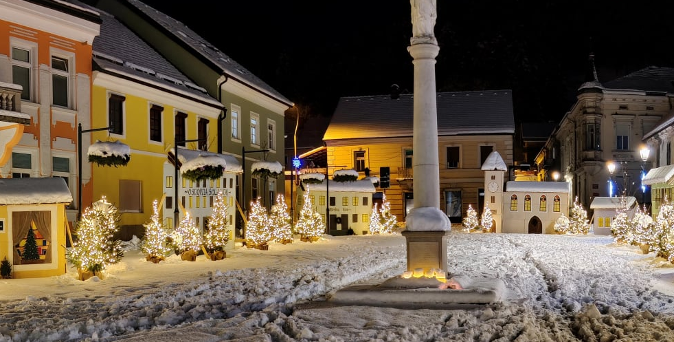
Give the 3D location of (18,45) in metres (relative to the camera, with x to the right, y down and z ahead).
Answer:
(-9.74, -3.80, 21.30)

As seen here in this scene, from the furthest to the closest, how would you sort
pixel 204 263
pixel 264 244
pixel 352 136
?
pixel 352 136 → pixel 264 244 → pixel 204 263

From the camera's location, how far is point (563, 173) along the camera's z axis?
55042 mm

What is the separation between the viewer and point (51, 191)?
1570 cm

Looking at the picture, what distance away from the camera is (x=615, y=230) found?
29440mm

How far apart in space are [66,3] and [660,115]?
122 feet

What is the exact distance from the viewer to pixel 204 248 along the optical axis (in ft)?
66.9

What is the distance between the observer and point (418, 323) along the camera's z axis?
9895 mm

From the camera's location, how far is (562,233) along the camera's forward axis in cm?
3713

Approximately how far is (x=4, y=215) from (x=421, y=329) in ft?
34.7

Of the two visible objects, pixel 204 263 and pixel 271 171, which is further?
pixel 271 171

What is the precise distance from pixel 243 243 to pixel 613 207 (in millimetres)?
22405

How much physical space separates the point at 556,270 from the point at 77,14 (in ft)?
55.9

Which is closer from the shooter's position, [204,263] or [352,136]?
[204,263]

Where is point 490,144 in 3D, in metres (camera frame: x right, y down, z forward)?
(11.71, -1.95, 50.66)

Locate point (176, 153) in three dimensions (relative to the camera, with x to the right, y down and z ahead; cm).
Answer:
(-571, -58, 2433)

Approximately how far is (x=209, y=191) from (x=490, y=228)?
19419mm

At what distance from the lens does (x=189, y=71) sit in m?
32.4

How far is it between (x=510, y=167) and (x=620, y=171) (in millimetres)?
8268

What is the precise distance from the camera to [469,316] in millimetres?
10501

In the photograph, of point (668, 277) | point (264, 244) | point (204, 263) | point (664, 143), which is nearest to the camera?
point (668, 277)

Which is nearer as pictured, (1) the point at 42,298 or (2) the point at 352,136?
(1) the point at 42,298

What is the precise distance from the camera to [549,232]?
38.4 m
